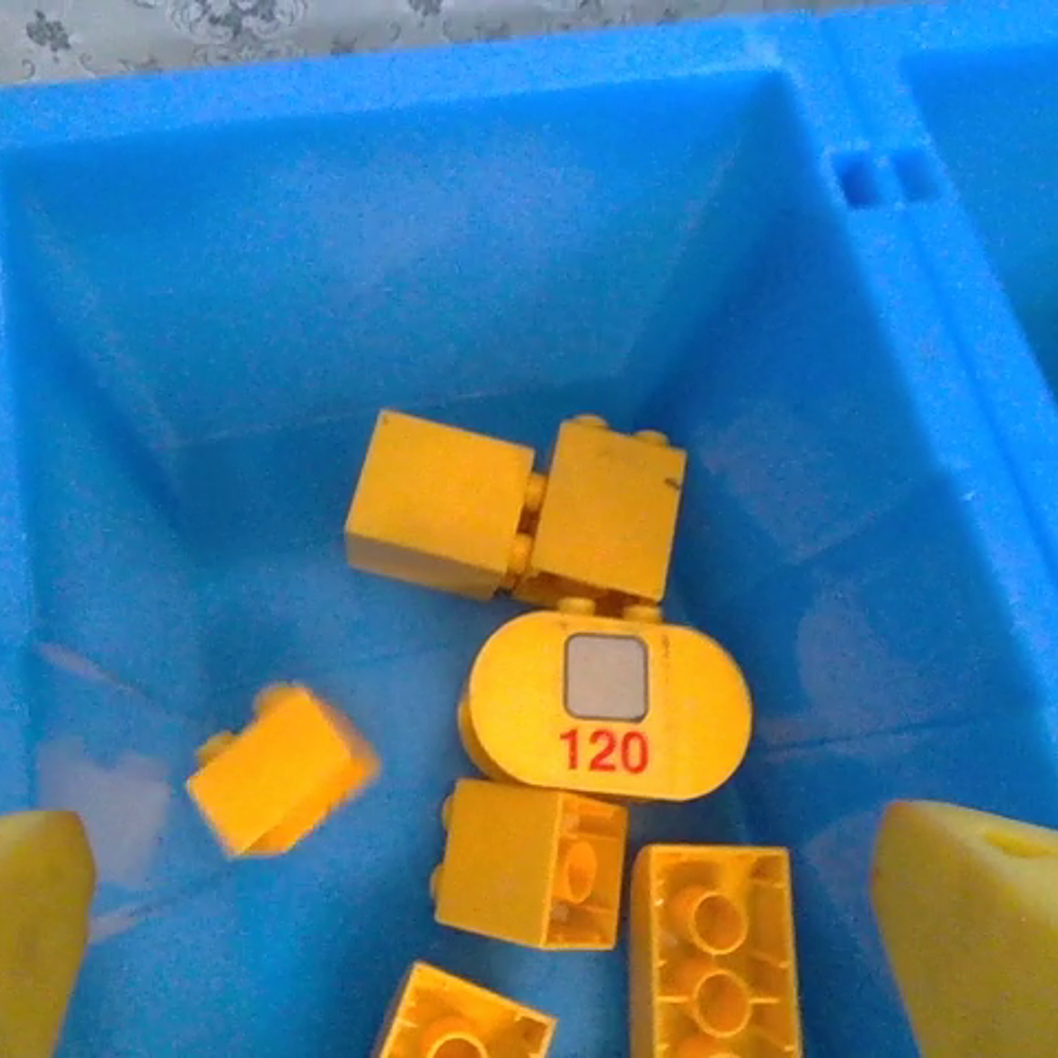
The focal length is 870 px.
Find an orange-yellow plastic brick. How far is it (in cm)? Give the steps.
Pixel: (710, 904)
Endpoints: (631, 951), (794, 951)
Size in pixels = 794 - 631 = 163 px
True size ≈ 3.5 cm
Distance = focal length * true size / size in pixels = 870 * 3.5 / 163 = 18.7 cm
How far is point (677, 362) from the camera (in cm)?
20.8
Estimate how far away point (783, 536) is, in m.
0.179
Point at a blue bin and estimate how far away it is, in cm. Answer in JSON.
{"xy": [754, 241], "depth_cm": 16.5}
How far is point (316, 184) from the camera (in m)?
0.145
